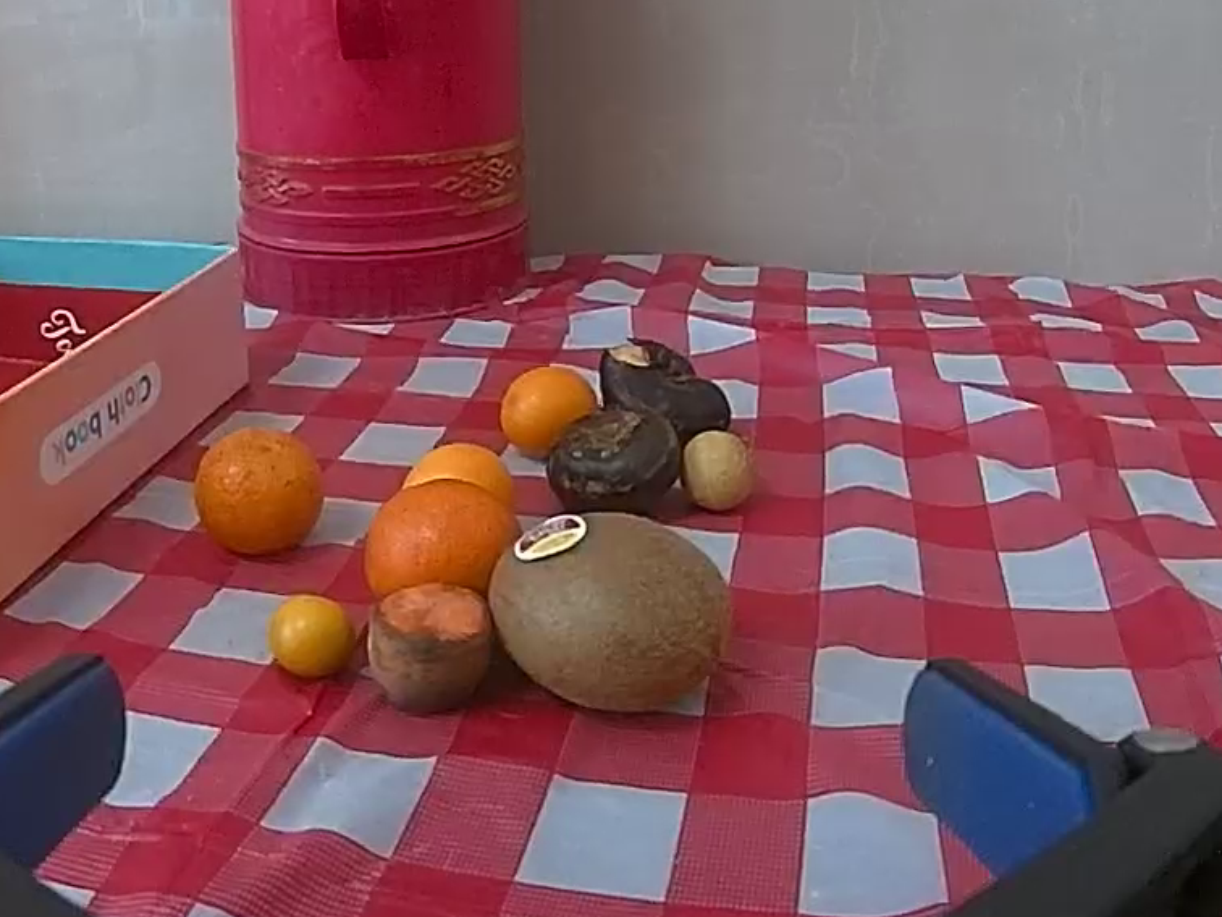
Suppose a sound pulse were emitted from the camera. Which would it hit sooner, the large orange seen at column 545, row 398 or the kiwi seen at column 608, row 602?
the kiwi

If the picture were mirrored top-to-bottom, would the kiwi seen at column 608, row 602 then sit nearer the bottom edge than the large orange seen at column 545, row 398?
no

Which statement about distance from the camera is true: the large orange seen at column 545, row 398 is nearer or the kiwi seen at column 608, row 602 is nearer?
the kiwi is nearer

